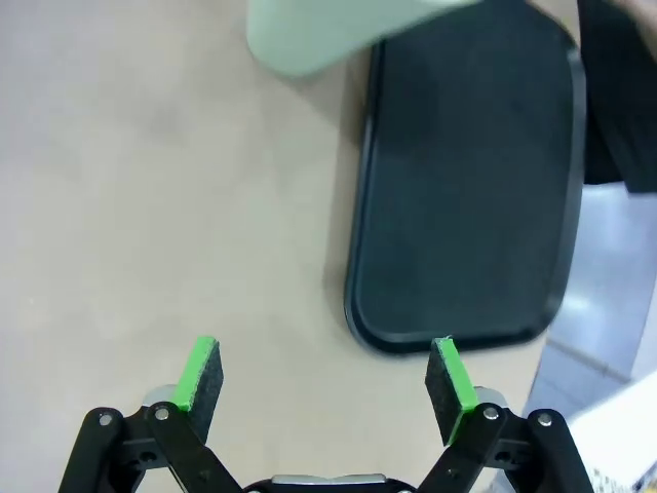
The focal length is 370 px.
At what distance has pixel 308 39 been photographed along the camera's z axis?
161 mm

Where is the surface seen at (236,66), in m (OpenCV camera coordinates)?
(-0.064, -0.128, 0.224)

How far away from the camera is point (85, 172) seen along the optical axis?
206mm

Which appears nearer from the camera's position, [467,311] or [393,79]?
[393,79]

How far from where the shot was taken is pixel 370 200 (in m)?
0.27

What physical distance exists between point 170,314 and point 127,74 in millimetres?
170

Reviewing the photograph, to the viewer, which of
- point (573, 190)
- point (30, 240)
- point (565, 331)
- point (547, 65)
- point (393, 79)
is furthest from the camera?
point (565, 331)

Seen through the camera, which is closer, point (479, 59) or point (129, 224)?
point (129, 224)

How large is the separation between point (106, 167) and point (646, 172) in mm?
575

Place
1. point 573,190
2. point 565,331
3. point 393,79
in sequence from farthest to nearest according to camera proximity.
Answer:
point 565,331
point 573,190
point 393,79

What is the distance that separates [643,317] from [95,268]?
316.0 cm

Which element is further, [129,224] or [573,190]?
[573,190]

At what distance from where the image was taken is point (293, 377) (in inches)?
11.09

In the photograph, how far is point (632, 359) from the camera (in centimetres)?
206.0

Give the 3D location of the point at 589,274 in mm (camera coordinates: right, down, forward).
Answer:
(1423, 107, 1686)

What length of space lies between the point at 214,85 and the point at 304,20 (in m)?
0.11

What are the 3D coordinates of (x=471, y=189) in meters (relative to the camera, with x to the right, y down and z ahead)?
(0.121, -0.056, 0.298)

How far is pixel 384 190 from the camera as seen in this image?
0.27 metres

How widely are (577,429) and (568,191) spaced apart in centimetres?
42.7

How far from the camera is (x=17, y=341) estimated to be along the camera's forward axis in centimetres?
20.5

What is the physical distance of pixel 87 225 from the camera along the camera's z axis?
213mm

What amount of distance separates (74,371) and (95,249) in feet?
0.32

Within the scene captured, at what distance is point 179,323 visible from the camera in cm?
24.5
